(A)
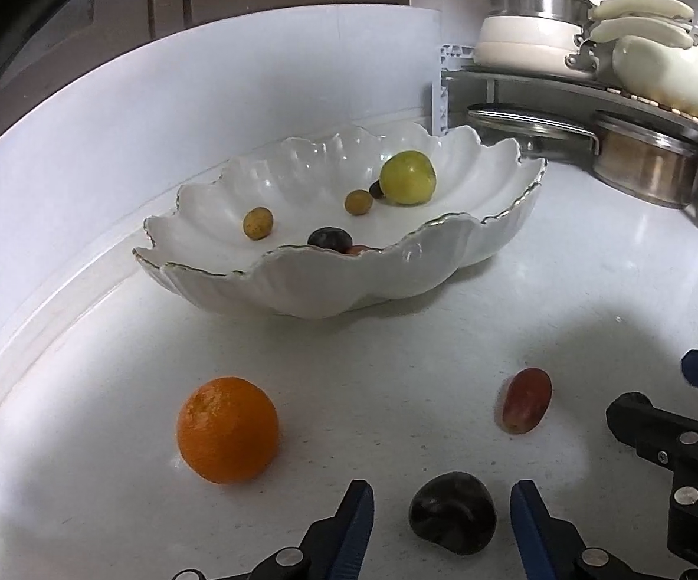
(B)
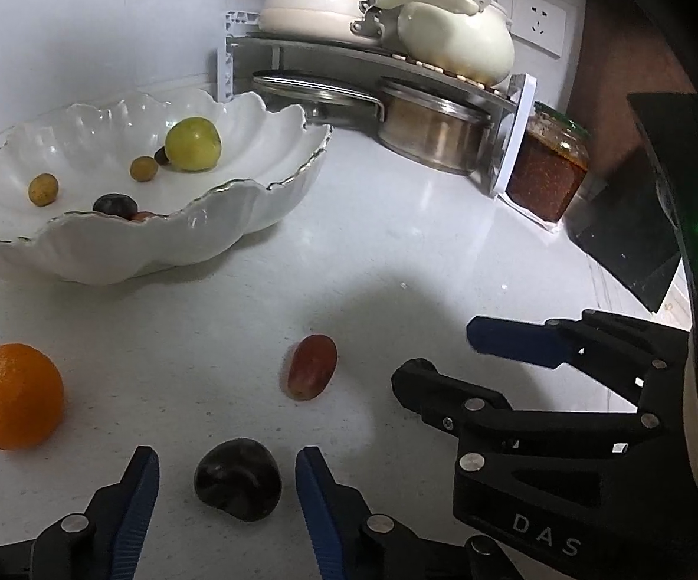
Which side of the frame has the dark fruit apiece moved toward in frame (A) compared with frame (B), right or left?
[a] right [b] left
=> a
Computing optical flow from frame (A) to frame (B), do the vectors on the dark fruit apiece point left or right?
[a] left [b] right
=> a
